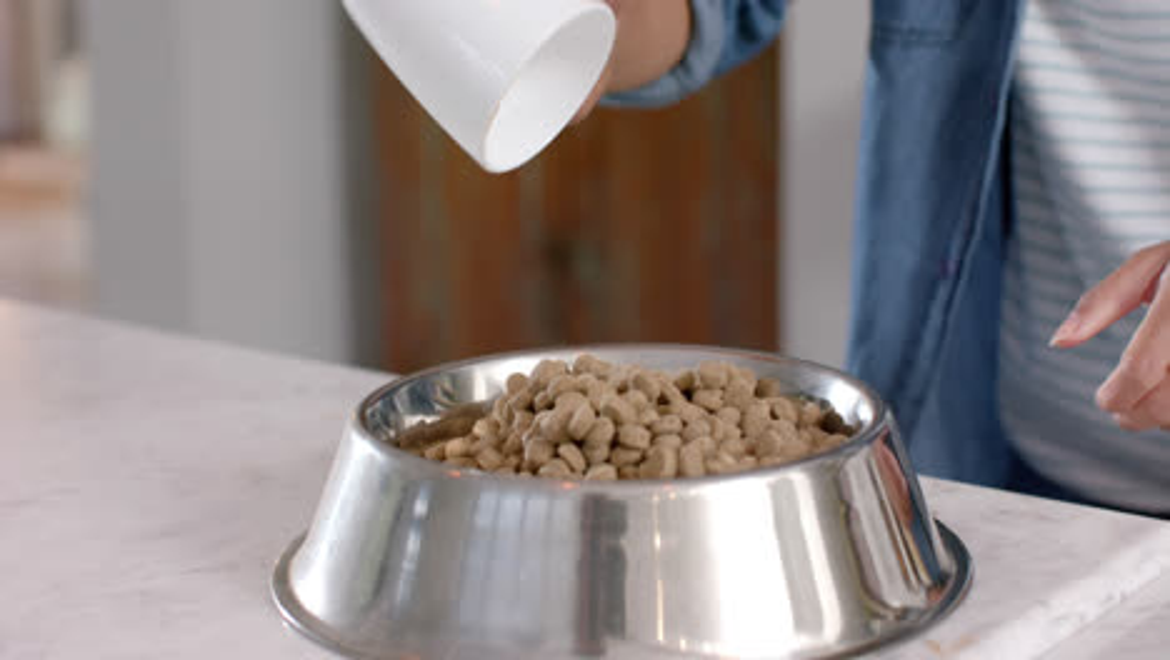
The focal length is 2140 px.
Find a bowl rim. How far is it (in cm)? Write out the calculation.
Pixel: (611, 488)
Opposite edges: (356, 428), (891, 418)
Size in pixels = sqrt((891 - 356)^2 + (428 - 418)^2) = 535 px
Real size ≈ 20.0 cm
Distance = focal length * real size / size in pixels = 2140 * 20.0 / 535 = 80.0 cm
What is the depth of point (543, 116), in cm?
79.4
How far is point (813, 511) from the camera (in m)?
0.760
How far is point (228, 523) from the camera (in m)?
0.903
